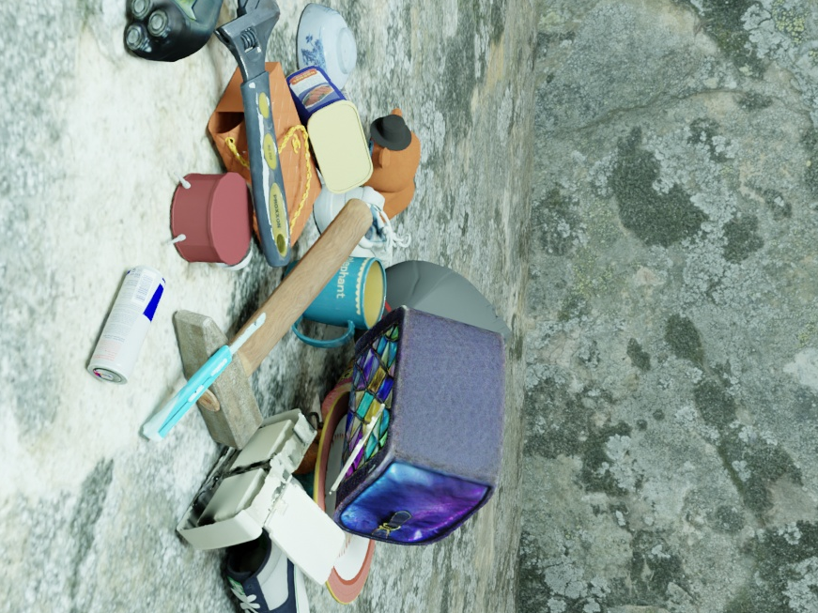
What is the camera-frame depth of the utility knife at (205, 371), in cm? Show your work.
Edges: (266, 316), (146, 437)
True span parallel to the image plane ≈ 14.9 cm
Span in pixels = √((266 - 146)² + (437 - 316)²) = 170 px
Focal length ≈ 860 px
Depth = focal length · true span / span in pixels = 860 · 14.9 / 170 = 75.4 cm
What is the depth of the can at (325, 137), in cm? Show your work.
Edges: (311, 65), (354, 188)
True span parallel to the image plane ≈ 14.4 cm
Span in pixels = √((354 - 311)² + (188 - 65)²) = 130 px
Depth = focal length · true span / span in pixels = 860 · 14.4 / 130 = 95.3 cm
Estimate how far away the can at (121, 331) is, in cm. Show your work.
Edges: (150, 267), (104, 380)
True span parallel to the image plane ≈ 9.6 cm
Span in pixels = √((150 - 104)² + (380 - 267)²) = 122 px
Depth = focal length · true span / span in pixels = 860 · 9.6 / 122 = 67.7 cm
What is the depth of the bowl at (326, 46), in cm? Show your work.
Edges: (336, 10), (336, 87)
True span parallel to the image plane ≈ 9.1 cm
Span in pixels = 87 - 10 = 77 px
Depth = focal length · true span / span in pixels = 860 · 9.1 / 77 = 101.6 cm
